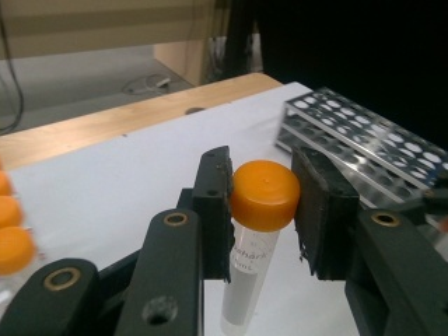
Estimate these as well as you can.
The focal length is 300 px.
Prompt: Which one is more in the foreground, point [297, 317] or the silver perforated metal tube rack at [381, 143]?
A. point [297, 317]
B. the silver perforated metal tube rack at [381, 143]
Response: A. point [297, 317]

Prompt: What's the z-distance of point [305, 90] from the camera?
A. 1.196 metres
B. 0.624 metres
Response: B. 0.624 metres

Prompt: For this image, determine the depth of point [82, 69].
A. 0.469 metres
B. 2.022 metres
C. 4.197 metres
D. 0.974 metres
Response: B. 2.022 metres

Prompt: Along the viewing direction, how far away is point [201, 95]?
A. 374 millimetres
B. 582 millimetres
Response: B. 582 millimetres

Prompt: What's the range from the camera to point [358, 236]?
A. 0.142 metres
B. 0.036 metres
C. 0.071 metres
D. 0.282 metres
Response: C. 0.071 metres

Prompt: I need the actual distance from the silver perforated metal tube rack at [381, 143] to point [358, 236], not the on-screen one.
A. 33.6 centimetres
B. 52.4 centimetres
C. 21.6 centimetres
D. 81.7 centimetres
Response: A. 33.6 centimetres

